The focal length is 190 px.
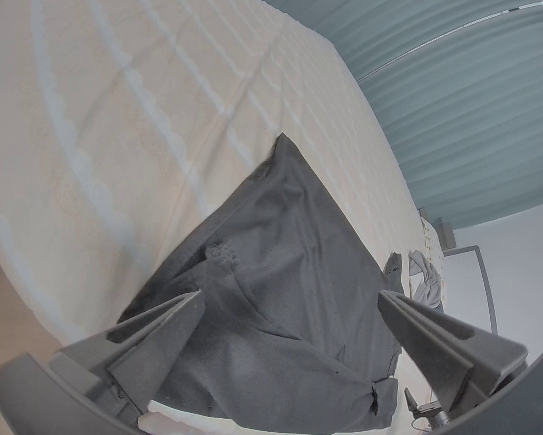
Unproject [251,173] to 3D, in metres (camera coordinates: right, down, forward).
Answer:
(-0.022, -0.049, 0.210)

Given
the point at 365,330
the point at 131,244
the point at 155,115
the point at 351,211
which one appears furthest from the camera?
the point at 351,211

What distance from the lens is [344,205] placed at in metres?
0.348

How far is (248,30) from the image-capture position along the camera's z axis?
282mm

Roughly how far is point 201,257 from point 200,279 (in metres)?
0.018

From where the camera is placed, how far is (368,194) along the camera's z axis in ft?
1.502

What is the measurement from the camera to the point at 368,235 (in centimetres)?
39.9

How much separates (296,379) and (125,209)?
0.721 ft

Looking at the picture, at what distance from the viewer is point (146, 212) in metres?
0.130

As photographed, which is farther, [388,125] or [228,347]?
[388,125]

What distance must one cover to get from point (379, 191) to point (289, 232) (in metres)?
0.460

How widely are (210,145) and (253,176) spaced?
57 mm

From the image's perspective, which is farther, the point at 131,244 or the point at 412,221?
the point at 412,221

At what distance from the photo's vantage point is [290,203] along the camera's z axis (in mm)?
235

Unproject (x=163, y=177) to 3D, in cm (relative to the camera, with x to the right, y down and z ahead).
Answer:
(-8.9, -3.1, 14.4)

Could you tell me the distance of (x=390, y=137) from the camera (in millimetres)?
1265

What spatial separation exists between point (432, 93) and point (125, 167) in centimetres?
170.7

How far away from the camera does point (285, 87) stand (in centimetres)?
31.0

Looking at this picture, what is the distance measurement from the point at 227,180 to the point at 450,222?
7.378ft

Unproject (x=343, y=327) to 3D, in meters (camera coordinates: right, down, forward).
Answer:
(0.102, 0.163, 0.244)

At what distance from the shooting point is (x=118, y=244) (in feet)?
0.366

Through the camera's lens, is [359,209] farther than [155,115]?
Yes

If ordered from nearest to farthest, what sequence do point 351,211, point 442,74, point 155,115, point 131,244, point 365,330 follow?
point 131,244
point 155,115
point 365,330
point 351,211
point 442,74
